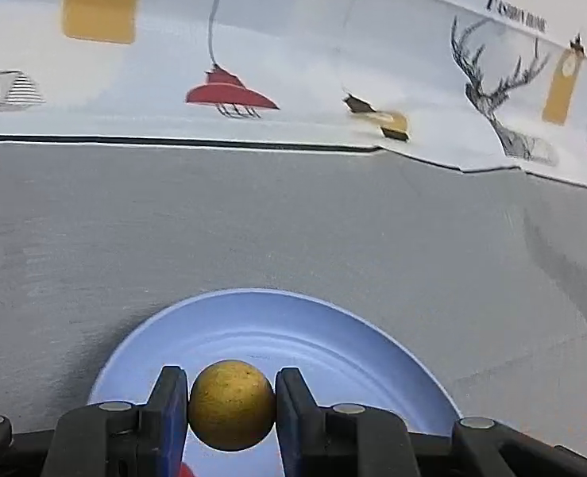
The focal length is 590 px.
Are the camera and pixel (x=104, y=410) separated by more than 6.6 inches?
no
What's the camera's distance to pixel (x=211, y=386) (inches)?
roughly 5.2 inches
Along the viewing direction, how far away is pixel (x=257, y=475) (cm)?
roughly 25.1 centimeters
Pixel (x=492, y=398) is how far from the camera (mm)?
roughly 358 millimeters
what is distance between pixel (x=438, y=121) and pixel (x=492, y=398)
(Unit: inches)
roughly 12.6 inches
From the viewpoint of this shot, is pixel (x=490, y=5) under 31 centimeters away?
no
